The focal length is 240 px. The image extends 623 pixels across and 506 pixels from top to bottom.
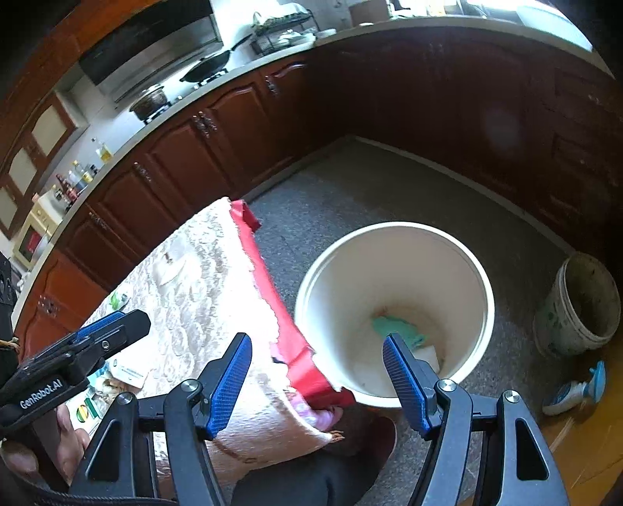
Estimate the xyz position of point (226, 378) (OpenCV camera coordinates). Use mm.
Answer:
(-33, 39, 83)

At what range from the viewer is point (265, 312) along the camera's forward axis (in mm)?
244

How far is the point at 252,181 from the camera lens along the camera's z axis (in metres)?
1.385

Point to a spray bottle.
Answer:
(576, 389)

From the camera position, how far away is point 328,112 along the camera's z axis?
1.309 meters

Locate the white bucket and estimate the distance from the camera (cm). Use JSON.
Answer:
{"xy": [389, 265], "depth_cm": 41.1}

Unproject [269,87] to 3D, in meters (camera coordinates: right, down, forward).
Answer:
(-0.245, -1.077, 1.043)

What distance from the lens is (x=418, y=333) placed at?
1.469 feet

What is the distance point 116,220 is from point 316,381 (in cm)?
148.8

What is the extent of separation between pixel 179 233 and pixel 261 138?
1074 millimetres

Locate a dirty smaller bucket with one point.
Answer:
[580,304]

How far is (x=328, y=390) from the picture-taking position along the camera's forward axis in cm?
16.0

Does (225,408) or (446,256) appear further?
(446,256)

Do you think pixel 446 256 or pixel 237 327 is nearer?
pixel 237 327

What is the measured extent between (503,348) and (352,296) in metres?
0.555

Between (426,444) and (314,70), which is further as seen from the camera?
(314,70)

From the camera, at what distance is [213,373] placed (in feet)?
0.272

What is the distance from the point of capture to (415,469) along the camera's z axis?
0.456m

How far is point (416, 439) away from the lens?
1.669ft

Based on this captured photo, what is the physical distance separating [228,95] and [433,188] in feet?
3.869
